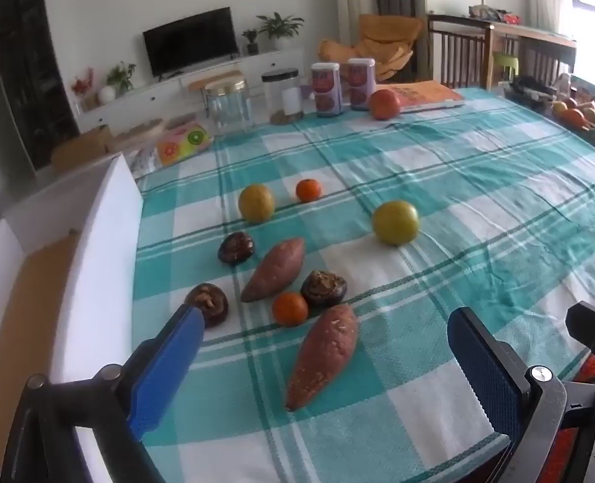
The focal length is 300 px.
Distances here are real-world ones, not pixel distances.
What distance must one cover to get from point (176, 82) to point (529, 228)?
2895 millimetres

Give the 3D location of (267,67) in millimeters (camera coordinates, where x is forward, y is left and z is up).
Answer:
(2504, 310, 1608)

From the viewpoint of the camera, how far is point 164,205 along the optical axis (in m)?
0.471

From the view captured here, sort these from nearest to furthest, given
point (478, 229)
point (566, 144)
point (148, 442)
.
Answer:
point (148, 442), point (478, 229), point (566, 144)

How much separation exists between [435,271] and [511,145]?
1.246 feet

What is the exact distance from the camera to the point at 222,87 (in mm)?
554

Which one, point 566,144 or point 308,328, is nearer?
point 308,328

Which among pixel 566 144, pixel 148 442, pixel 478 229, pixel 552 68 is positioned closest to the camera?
pixel 148 442

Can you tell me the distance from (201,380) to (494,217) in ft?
1.261

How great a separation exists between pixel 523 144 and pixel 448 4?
8.007 feet

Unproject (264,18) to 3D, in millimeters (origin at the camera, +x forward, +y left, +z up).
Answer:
(2279, 357, 2056)

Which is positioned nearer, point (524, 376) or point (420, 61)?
point (524, 376)

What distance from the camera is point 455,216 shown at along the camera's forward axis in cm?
34.6

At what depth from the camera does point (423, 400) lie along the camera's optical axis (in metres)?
0.200

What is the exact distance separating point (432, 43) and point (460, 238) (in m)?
2.469

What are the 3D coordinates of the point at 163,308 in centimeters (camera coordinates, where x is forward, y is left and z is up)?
(31.2, 14.9, -7.6)

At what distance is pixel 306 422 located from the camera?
0.683ft

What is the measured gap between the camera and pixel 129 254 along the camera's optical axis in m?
0.366

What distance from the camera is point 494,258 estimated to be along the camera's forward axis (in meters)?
0.288

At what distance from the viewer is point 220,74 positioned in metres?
2.429

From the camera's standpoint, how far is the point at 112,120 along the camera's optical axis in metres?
2.394

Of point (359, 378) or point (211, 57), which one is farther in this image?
point (211, 57)

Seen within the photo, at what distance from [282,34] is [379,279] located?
9.409 ft
